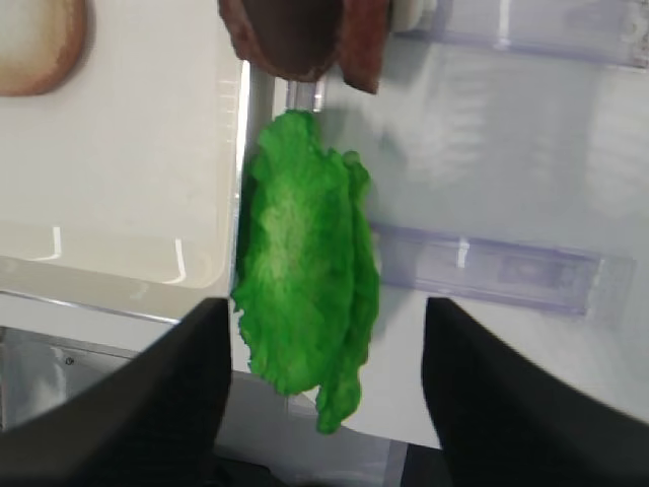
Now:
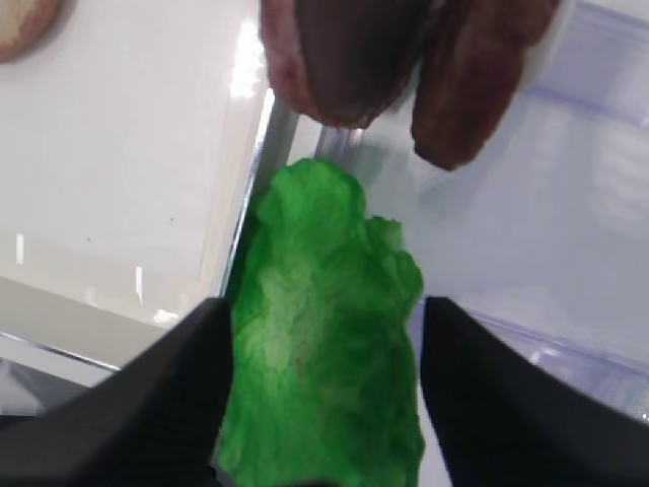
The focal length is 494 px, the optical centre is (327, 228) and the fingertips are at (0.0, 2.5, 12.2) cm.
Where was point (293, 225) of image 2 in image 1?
[276, 167]
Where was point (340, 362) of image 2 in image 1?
[319, 247]
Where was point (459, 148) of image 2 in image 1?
[365, 64]
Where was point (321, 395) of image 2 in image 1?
[311, 276]
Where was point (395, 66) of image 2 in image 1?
[330, 33]
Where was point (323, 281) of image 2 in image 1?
[301, 195]
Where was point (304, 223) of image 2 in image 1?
[283, 162]
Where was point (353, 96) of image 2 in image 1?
[297, 51]
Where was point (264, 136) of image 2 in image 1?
[246, 106]
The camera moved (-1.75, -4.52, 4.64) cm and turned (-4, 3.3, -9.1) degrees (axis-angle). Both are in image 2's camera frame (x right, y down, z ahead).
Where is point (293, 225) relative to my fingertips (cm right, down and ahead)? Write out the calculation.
Match in image 1: (276, 167)
Lens distortion: small
Without the rotation = (276, 167) rotated by (4, -3.3, 9.1) degrees = (260, 121)
Parallax in y = 121 - 225 = -104 px
Pixels from centre = 121 - 228 = -107 px
Depth = (focal length × move down - pixels from centre × move ahead) / parallax = (494 × (-4.52) - (-107) × 4.64) / (-104) = (-2232.88 - (-496.48)) / (-104) = -1736.4 / (-104) = 16.7 cm
Right of the camera = (x - centre x) × depth / focal length = (293 - 327) × 16.7 / 494 = -1.1 cm
Down from the camera = (y - centre y) × depth / focal length = (225 - 228) × 16.7 / 494 = -0.1 cm
Offset = (right, down, depth) - fingertips = (-1.1, -0.1, 16.7) - (0.0, 2.5, 12.2) = (-1.1, -2.6, 4.5) cm
Between the fingers? no
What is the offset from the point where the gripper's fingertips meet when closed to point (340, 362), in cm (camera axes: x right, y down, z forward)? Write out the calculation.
Match in image 1: (319, 247)
Lens distortion: small
Without the rotation = (319, 247) rotated by (4, -3.3, 9.1) degrees = (290, 209)
Parallax in y = 209 - 362 = -153 px
Pixels from centre = 209 - 228 = -19 px
Depth = (focal length × move down - pixels from centre × move ahead) / parallax = (494 × (-4.52) - (-19) × 4.64) / (-153) = (-2232.88 - (-88.16)) / (-153) = -2144.72 / (-153) = 14.0 cm
Right of the camera = (x - centre x) × depth / focal length = (340 - 327) × 14.0 / 494 = 0.4 cm
Down from the camera = (y - centre y) × depth / focal length = (362 - 228) × 14.0 / 494 = 3.8 cm
Offset = (right, down, depth) - fingertips = (0.4, 3.8, 14.0) - (0.0, 2.5, 12.2) = (0.4, 1.3, 1.8) cm
Between the fingers? no
